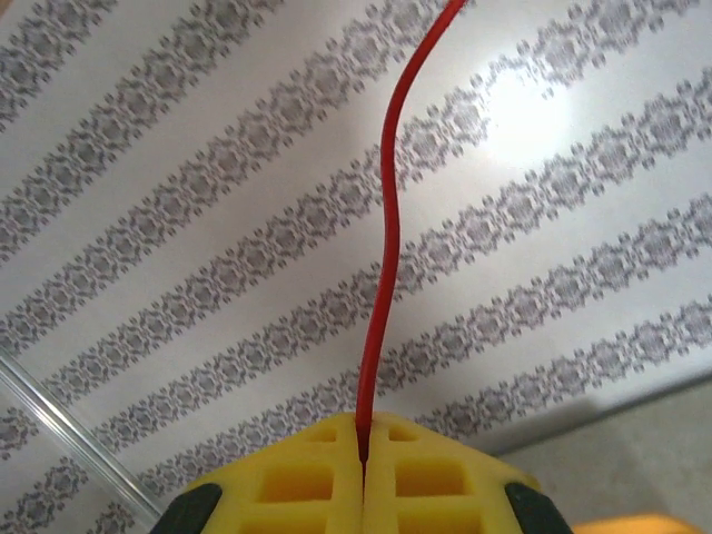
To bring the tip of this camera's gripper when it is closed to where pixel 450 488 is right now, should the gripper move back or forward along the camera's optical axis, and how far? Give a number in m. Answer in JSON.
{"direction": "back", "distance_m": 0.021}

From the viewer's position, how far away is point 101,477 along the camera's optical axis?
2.876 feet

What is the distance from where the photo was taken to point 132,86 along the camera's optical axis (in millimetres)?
592

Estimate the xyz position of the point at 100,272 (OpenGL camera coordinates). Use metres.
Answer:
(-0.424, 0.000, -0.721)

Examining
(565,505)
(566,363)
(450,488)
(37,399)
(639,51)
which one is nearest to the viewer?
(450,488)

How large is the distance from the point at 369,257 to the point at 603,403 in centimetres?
41.3

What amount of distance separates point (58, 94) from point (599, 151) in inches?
28.64

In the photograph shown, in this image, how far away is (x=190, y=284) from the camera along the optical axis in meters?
0.701

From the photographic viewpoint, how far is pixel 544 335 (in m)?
0.627

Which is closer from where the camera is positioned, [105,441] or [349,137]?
[349,137]

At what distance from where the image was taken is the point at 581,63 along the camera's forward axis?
19.18 inches

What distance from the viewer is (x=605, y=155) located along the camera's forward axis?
0.520 meters

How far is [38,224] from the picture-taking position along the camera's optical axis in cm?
70.4

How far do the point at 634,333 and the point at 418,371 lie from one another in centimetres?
30.9

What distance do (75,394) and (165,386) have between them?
205 mm

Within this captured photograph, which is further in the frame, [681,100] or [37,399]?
[37,399]

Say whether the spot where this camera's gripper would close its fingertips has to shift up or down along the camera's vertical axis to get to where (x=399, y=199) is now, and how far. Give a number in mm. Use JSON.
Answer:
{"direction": "up", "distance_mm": 132}

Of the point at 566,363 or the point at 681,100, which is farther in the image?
the point at 566,363

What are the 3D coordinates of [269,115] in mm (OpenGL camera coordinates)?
(-114, 206, -575)

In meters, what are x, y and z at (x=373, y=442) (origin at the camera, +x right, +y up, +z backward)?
(0.003, -0.030, -0.078)

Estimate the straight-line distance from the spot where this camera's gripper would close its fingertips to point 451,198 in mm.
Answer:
515

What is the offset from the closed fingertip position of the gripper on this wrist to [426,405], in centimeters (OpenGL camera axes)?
(11.4, -18.3, -61.9)

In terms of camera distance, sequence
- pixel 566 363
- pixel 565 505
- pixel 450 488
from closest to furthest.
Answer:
pixel 450 488
pixel 565 505
pixel 566 363

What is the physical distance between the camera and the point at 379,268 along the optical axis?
24.93 inches

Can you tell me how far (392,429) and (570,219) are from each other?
1.818 ft

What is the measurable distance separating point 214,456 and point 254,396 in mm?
187

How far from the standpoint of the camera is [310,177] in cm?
59.9
